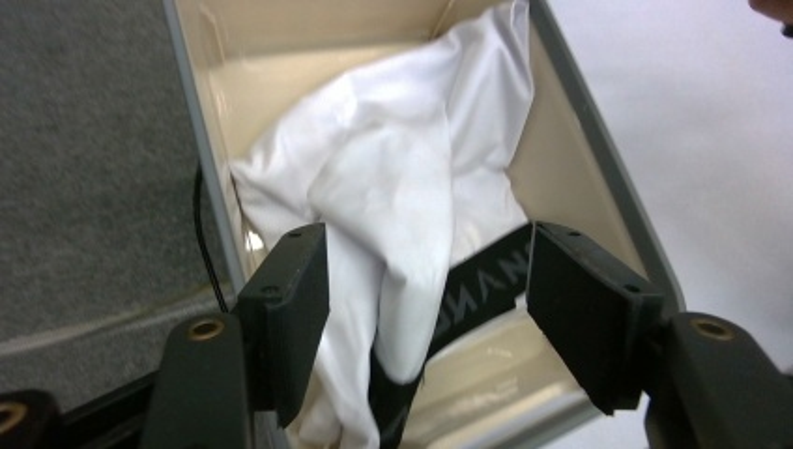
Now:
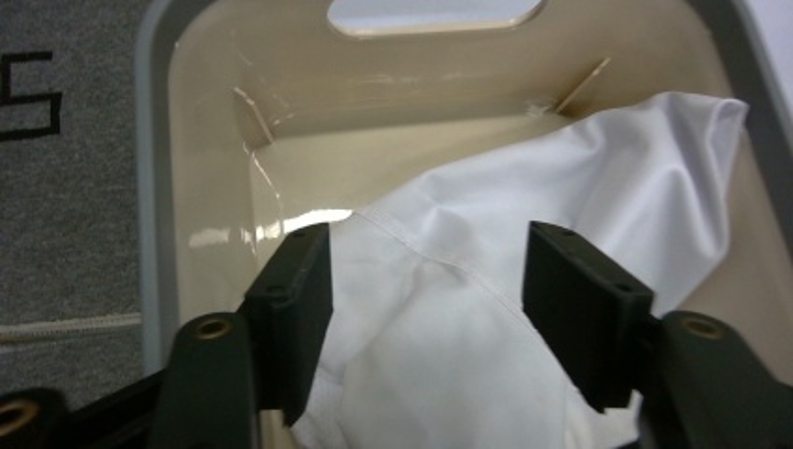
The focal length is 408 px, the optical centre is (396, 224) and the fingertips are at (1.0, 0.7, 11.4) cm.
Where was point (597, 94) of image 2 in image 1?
[455, 20]
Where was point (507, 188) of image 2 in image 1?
[403, 81]
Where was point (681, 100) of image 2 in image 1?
[498, 7]
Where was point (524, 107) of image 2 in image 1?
[409, 36]
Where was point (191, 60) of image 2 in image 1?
out of view
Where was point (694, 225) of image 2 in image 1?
[515, 83]
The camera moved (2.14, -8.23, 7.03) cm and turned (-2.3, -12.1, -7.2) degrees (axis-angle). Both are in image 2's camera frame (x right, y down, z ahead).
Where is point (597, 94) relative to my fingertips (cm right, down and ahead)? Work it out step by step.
In image 1: (455, 20)
Lens distortion: small
Corrected for the turn = (455, 20) rotated by (2.3, 12.1, 7.2) degrees = (579, 1)
Disparity in y = 1 − 94 = -93 px
Pixels from centre = 1 − 224 = -223 px
Depth = (focal length × move down − pixels from centre × move ahead) / disparity = (408 × (-8.23) − (-223) × 7.03) / (-93) = (-3357.84 − (-1567.69)) / (-93) = -1790.15 / (-93) = 19.2 cm
Right of the camera ≈ 9.6 cm
Down from the camera ≈ -6.2 cm
Offset = (right, down, depth) − fingertips = (9.6, -6.2, 19.2) − (1.0, 0.7, 11.4) = (8.6, -6.9, 7.8) cm
Between the fingers? no
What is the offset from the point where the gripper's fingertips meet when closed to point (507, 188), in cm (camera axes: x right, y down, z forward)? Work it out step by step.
In image 1: (403, 81)
Lens distortion: small
Corrected for the turn = (403, 81) rotated by (2.3, 12.1, 7.2) degrees = (511, 65)
Disparity in y = 65 − 188 = -123 px
Pixels from centre = 65 − 224 = -159 px
Depth = (focal length × move down − pixels from centre × move ahead) / disparity = (408 × (-8.23) − (-159) × 7.03) / (-123) = (-3357.84 − (-1117.77)) / (-123) = -2240.07 / (-123) = 18.2 cm
Right of the camera = (x − centre x) × depth / focal length = (507 − 396) × 18.2 / 408 = 5.0 cm
Down from the camera = (y − centre y) × depth / focal length = (188 − 224) × 18.2 / 408 = -1.6 cm
Offset = (right, down, depth) − fingertips = (5.0, -1.6, 18.2) − (1.0, 0.7, 11.4) = (4.0, -2.3, 6.8) cm
Between the fingers? no
